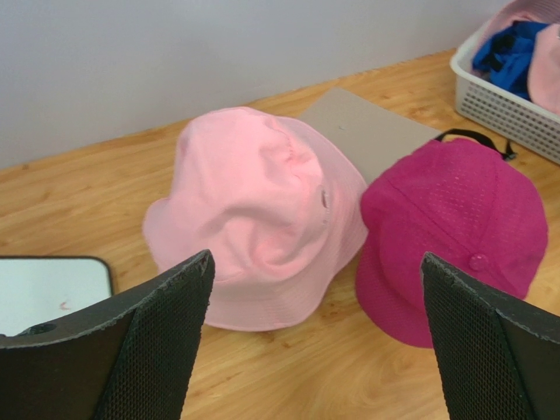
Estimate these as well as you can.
[request] Answer true or false: the cap @ column 457, row 231 is to the left of the bucket hat.
[reply] false
[request] From the camera's view, if the gripper moved a little rightward, would the space between it and the bucket hat get smaller or larger?
[reply] larger
[request] Dragging the cap @ column 457, row 231 to the right in the image: away from the centre or toward the centre?
[reply] away from the centre
